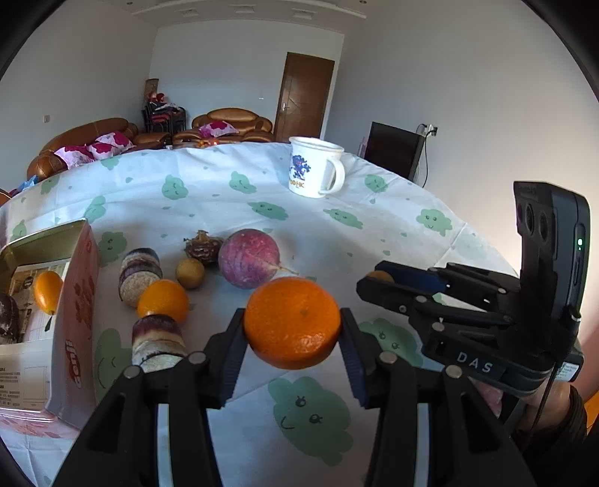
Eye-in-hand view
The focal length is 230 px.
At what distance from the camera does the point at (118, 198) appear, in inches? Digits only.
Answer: 11.1
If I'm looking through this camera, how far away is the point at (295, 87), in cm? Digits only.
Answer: 332.4
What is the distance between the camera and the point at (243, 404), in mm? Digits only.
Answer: 116
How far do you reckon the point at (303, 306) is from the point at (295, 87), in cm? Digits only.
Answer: 445.1
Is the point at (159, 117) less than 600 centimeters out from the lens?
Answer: yep
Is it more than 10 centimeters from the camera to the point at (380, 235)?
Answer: yep
